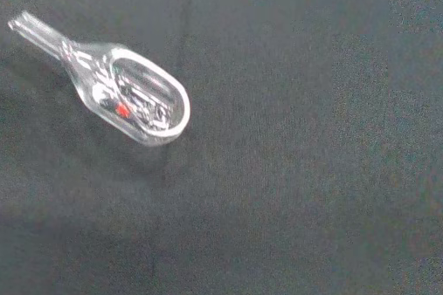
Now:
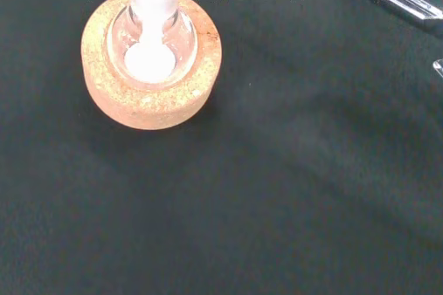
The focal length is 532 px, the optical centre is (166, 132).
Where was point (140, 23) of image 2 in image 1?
out of view
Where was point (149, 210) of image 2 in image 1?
out of view
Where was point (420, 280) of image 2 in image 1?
[29, 277]
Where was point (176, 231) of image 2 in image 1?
out of view
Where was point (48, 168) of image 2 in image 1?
out of view
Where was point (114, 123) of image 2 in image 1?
out of view
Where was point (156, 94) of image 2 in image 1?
out of view
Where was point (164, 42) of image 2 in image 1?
out of view
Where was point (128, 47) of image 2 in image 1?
out of view
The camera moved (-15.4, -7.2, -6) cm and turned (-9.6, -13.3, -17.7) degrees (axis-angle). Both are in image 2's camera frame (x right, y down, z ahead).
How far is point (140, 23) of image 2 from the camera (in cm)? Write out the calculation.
Match in image 1: out of view, so can't triangulate
Depth by eye ≈ 26.8 cm
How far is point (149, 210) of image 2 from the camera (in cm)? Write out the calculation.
Match in image 1: out of view, so can't triangulate
Depth by eye ≈ 29.7 cm
